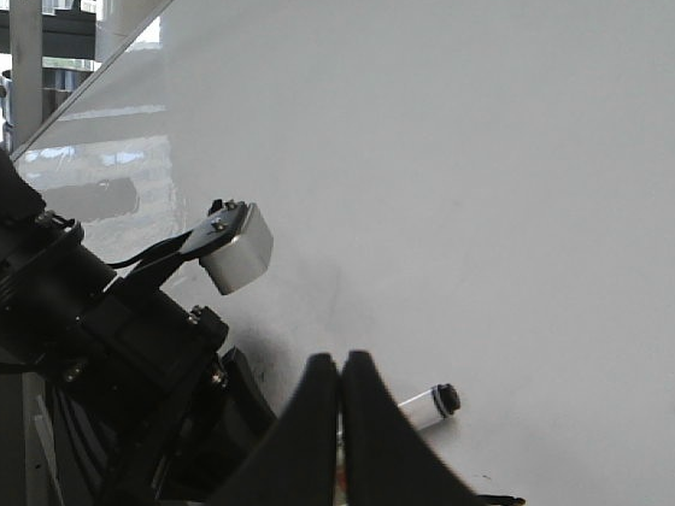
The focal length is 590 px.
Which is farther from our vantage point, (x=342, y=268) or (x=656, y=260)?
(x=342, y=268)

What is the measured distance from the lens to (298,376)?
366 millimetres

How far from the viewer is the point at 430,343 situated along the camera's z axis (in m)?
0.32

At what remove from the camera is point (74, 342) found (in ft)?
0.89

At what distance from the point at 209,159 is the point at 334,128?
0.15m

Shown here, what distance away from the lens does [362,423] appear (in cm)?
8.5

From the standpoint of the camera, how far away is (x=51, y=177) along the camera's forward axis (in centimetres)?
73.9

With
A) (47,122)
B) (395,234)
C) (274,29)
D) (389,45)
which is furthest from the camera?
(47,122)

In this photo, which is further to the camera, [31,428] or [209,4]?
[31,428]

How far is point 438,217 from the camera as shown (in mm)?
361

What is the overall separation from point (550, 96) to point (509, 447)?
7.90 inches

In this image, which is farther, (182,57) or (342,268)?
(182,57)

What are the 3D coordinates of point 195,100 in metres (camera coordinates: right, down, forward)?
(-0.148, -0.159, 0.615)

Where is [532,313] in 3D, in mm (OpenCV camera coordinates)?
(97, 30, 297)

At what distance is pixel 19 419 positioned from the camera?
1023 mm

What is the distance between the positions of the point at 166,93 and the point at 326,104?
0.27m

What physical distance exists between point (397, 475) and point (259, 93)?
1.680 feet

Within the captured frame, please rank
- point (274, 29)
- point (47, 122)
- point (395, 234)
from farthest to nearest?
point (47, 122) > point (274, 29) > point (395, 234)

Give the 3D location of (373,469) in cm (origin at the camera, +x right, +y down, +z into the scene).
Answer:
(0.4, 2.6, 7.4)

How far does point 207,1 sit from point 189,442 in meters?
0.59

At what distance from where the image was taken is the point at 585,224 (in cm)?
30.2

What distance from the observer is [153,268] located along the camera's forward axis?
28.1 centimetres

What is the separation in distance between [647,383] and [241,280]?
0.599ft
